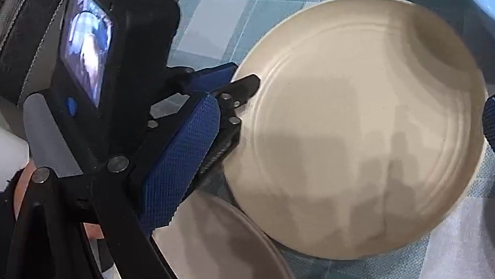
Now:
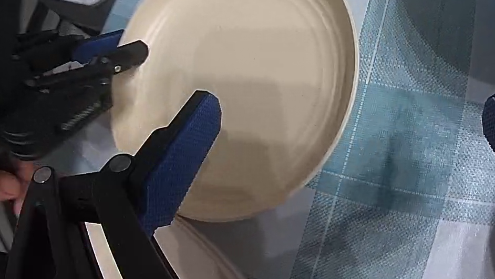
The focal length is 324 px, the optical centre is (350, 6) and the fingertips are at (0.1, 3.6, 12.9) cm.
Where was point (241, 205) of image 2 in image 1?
[273, 202]
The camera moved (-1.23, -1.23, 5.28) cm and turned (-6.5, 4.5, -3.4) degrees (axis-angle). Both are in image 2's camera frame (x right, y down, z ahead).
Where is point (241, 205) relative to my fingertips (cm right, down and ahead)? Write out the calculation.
Same point in image 1: (273, 202)
Lens distortion: too large to triangulate
Estimated depth ≈ 15.5 cm
Right of the camera ≈ -6.3 cm
Down from the camera ≈ 11.6 cm
Offset = (right, down, depth) - fingertips = (-6.3, 11.6, 15.5) - (0.1, 3.6, 12.9) = (-6.4, 8.0, 2.6) cm
If I closed now, would that point be between the fingertips? no
